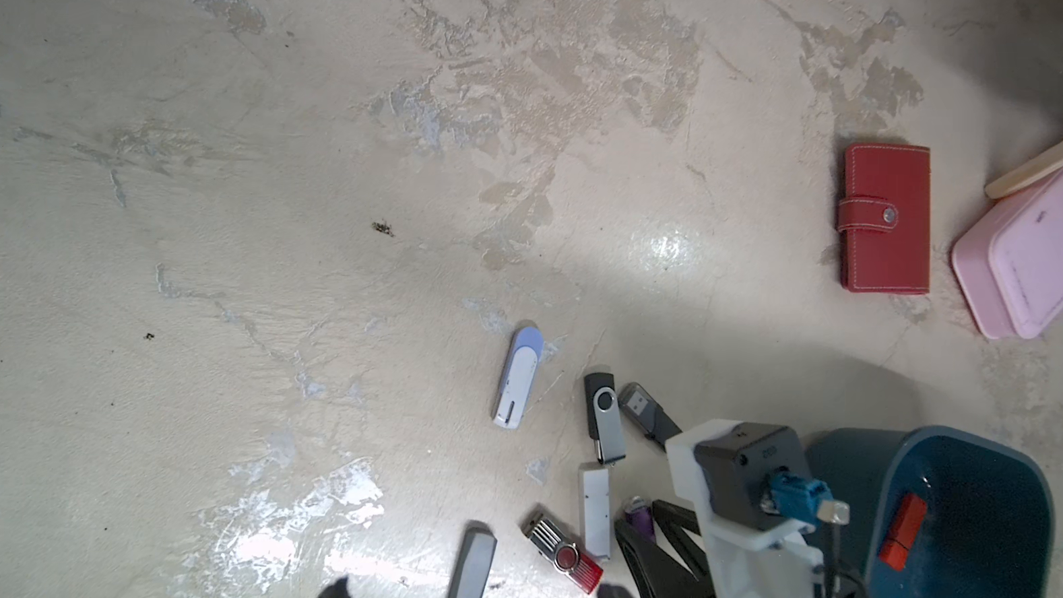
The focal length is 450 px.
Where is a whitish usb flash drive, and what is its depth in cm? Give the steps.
Location: (529, 345)
Endpoints: (504, 427), (533, 326)
Size in pixels = sqrt((533 - 504)^2 + (427 - 326)^2) = 105 px
Physical size ≈ 6.1 cm
Distance = focal length * physical size / size in pixels = 450 * 6.1 / 105 = 26.1 cm
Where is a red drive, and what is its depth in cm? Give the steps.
Location: (901, 533)
Endpoints: (889, 565), (918, 497)
Size in pixels = sqrt((918 - 889)^2 + (565 - 497)^2) = 74 px
Physical size ≈ 5.6 cm
Distance = focal length * physical size / size in pixels = 450 * 5.6 / 74 = 34.1 cm
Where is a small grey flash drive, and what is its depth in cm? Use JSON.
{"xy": [479, 541], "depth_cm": 27.0}
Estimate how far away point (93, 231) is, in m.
0.228
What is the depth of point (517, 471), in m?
0.283
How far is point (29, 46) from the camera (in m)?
0.223
